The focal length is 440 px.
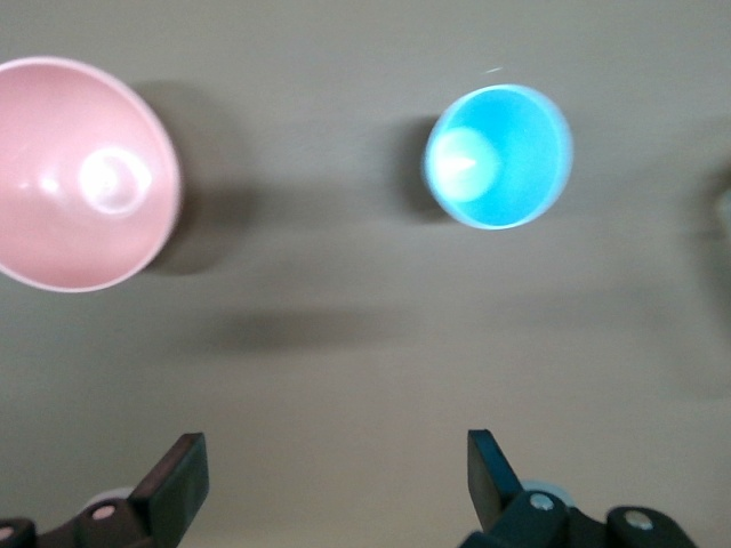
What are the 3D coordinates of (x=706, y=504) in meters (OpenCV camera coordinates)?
(0.294, 0.199, 0.382)

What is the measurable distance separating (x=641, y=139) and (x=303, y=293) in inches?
10.81

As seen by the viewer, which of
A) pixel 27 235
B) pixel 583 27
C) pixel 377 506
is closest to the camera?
pixel 27 235

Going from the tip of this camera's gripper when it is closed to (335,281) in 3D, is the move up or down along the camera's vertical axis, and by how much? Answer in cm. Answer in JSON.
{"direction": "up", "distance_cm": 5.6}

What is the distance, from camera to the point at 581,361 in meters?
0.35

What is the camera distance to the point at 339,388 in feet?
1.15

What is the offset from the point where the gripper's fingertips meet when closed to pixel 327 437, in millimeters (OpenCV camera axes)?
(-22, 71, 193)

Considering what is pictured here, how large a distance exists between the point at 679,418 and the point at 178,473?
1.313ft

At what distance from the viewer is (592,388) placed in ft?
1.17

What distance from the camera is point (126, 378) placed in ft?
1.12

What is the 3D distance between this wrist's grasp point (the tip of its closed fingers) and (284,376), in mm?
191

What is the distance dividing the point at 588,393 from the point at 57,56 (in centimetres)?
46.5

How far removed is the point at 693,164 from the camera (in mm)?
326

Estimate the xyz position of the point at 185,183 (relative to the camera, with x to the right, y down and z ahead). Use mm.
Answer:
(-131, -66, 316)

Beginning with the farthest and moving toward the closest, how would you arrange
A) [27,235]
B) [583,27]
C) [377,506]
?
[377,506] → [583,27] → [27,235]

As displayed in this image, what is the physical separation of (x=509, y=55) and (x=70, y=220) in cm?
32.6

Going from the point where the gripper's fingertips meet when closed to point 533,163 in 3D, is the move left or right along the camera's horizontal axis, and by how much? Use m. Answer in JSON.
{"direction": "right", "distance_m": 0.113}

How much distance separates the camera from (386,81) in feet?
1.01

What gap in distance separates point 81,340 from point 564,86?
40.5 cm

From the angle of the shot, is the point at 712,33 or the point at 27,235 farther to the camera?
the point at 712,33

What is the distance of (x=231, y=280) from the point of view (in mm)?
331

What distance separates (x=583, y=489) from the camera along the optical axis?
1.231 feet

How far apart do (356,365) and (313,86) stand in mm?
209

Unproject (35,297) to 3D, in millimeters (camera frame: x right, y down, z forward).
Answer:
(-249, 16, 328)

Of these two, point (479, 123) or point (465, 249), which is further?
point (465, 249)

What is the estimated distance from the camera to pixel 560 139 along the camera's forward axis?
244 millimetres
